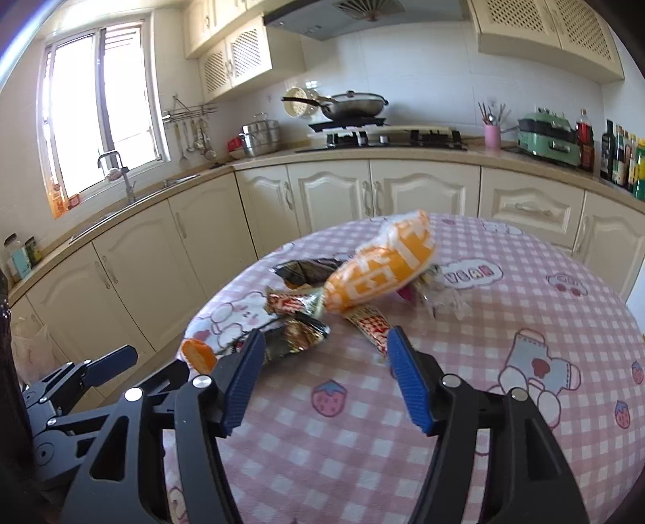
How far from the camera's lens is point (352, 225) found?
0.425 m

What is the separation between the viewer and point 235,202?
1.334 m

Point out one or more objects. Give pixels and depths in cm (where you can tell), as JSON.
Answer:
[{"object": "sink", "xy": [96, 223]}, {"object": "dark wrapper", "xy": [298, 337], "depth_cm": 21.0}, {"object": "bag", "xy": [379, 268], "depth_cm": 21.0}]

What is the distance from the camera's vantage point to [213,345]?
226 mm

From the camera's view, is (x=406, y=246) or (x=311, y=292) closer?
(x=406, y=246)

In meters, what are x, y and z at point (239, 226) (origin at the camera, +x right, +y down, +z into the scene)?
(-0.507, -0.259, 1.392)

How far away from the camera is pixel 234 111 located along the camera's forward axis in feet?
5.468

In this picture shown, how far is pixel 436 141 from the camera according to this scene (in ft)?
2.955

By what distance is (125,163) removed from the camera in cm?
121.1

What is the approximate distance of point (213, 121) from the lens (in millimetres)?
1551

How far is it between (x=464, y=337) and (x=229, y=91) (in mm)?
1913

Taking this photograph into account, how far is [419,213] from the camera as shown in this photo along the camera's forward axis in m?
0.198

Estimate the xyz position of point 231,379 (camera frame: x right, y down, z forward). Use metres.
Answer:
(-0.034, 0.040, 0.080)

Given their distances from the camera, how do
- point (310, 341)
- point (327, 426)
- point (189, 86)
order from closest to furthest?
1. point (327, 426)
2. point (310, 341)
3. point (189, 86)

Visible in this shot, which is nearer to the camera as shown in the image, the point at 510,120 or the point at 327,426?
the point at 327,426

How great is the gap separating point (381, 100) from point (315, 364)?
3.922 ft

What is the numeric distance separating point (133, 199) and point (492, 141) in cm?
193.1

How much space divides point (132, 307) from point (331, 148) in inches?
46.39
